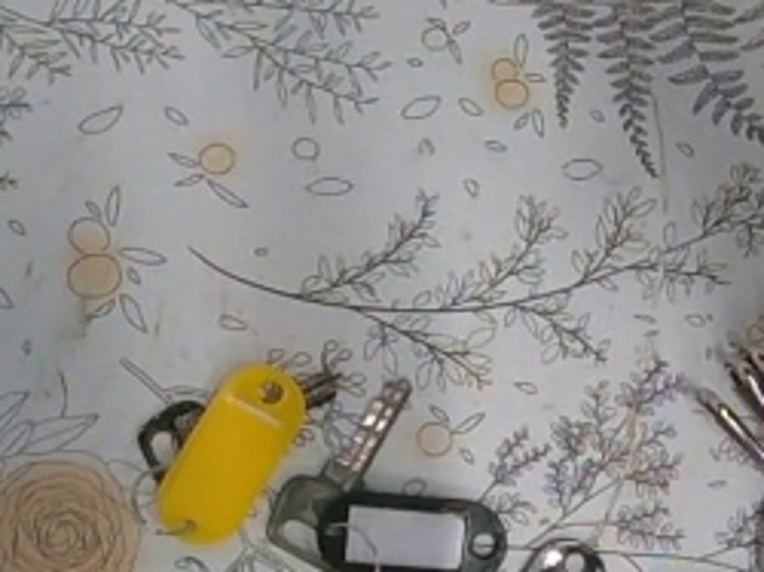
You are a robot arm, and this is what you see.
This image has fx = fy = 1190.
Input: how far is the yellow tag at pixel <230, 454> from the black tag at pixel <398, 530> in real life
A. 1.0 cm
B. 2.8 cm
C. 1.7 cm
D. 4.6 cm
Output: D
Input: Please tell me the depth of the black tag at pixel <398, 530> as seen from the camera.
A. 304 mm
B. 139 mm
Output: A
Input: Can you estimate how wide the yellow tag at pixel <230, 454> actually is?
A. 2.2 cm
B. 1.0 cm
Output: A
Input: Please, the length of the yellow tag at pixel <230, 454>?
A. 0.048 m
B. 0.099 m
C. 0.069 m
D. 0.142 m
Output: A
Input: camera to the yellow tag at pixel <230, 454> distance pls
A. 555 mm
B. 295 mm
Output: B
